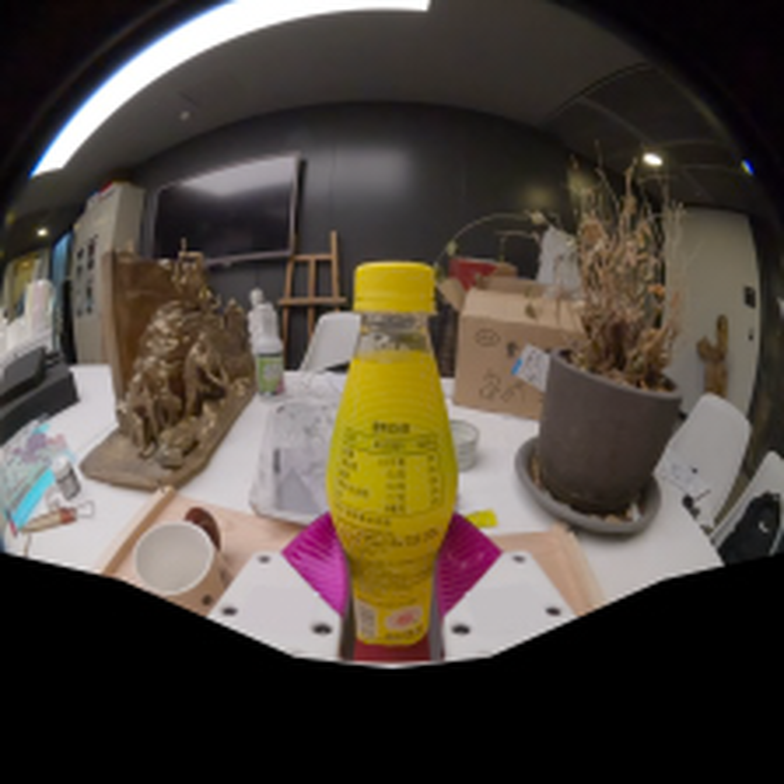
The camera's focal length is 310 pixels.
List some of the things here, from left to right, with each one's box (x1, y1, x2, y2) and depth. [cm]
- bronze sculpture: [80, 252, 256, 490]; 49.6 cm
- wooden tray: [94, 486, 602, 616]; 31.5 cm
- white cup: [133, 522, 228, 616]; 19.7 cm
- black television: [150, 154, 301, 266]; 189.7 cm
- white plastic bottle: [248, 287, 284, 396]; 64.2 cm
- wooden easel: [276, 231, 346, 357]; 218.6 cm
- white chair: [301, 312, 360, 371]; 168.6 cm
- cardboard box: [452, 287, 584, 420]; 63.2 cm
- gray plant pot: [536, 354, 682, 514]; 30.3 cm

